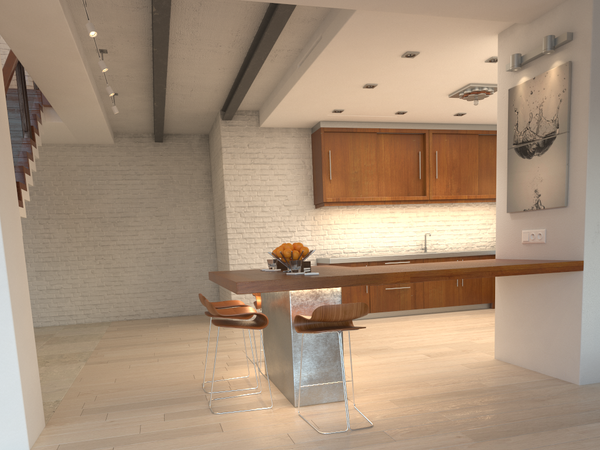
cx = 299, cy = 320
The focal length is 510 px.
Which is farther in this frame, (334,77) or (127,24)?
(334,77)

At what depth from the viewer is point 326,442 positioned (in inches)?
115

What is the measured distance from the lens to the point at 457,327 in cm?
645

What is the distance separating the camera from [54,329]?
7972 mm

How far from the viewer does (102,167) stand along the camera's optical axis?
324 inches

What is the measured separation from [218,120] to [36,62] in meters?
2.93

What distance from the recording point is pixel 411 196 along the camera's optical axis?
7.56m

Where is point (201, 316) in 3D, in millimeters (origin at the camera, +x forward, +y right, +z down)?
(8654, -1663, -60)

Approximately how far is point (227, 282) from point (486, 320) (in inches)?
182

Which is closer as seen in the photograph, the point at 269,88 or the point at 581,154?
the point at 581,154

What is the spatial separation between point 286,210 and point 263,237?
527 mm

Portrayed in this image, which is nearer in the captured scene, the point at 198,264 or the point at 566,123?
the point at 566,123

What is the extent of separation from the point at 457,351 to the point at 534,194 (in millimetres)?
1712

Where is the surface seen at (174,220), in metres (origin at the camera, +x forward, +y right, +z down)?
(8.62, -2.11, -1.69)

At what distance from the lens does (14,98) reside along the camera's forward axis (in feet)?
17.6

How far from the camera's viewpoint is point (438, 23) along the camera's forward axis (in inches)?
160

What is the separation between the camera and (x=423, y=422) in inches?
124

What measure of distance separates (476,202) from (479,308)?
1.64 m

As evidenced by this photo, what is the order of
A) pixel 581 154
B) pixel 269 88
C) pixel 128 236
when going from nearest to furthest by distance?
pixel 581 154
pixel 269 88
pixel 128 236

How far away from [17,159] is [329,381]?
4.10 metres

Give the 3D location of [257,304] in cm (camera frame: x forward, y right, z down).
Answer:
(455, -38, -14)

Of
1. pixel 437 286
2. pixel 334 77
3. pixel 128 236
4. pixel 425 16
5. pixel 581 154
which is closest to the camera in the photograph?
pixel 581 154

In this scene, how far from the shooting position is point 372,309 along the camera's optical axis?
747 centimetres
